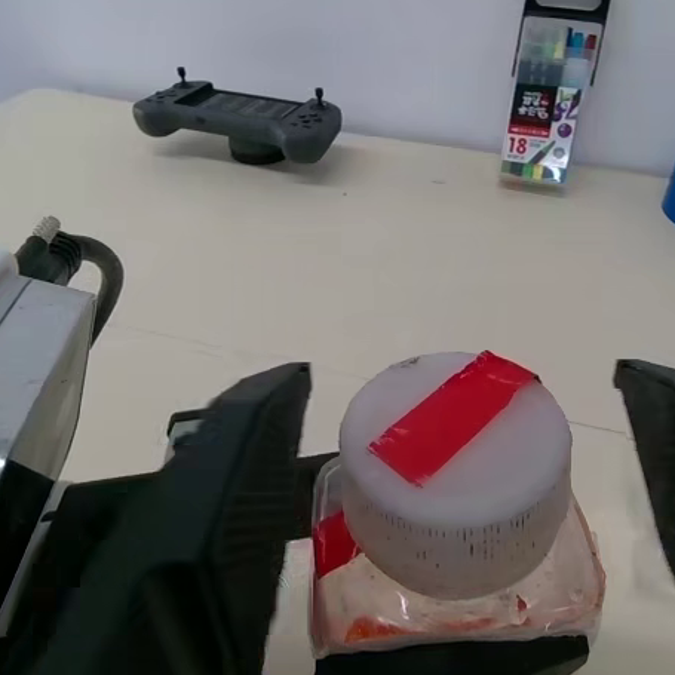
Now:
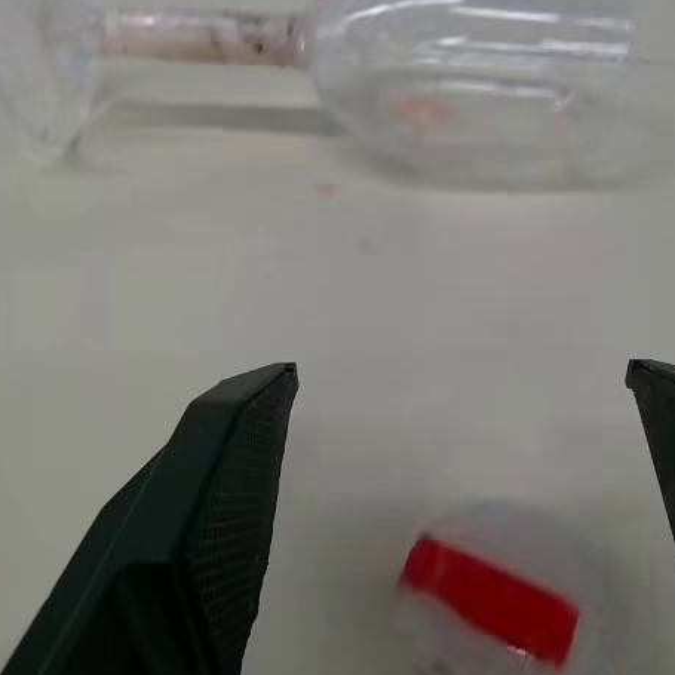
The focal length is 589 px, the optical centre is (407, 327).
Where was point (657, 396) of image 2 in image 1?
on the gripper
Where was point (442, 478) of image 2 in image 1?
out of view
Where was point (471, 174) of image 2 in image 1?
out of view
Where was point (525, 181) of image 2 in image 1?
out of view
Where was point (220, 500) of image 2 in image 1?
on the gripper
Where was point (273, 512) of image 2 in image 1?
on the gripper
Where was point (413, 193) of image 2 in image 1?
out of view
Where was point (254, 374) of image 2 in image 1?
on the gripper
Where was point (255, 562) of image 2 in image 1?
on the gripper
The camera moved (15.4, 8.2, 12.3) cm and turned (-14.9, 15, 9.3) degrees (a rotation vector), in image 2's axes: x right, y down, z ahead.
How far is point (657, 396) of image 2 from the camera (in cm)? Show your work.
In image 1: it moves with the camera, so can't triangulate
Depth by eye ≈ 9.3 cm
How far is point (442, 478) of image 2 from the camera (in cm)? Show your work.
In image 1: out of view, so can't triangulate
Depth by eye ≈ 10.5 cm
